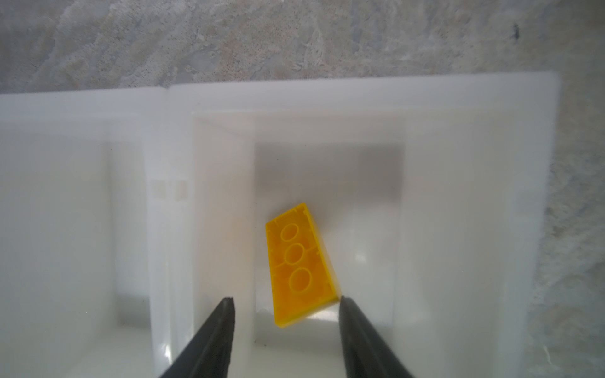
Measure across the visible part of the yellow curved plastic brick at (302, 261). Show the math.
Real span ≈ 3.0 cm
Edges: (270, 273), (326, 253)
Span in pixels = sqrt((326 - 270)^2 + (273 - 253)^2) = 59 px
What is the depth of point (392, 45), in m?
0.13
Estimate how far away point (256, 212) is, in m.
0.15
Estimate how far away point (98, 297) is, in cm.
16.3
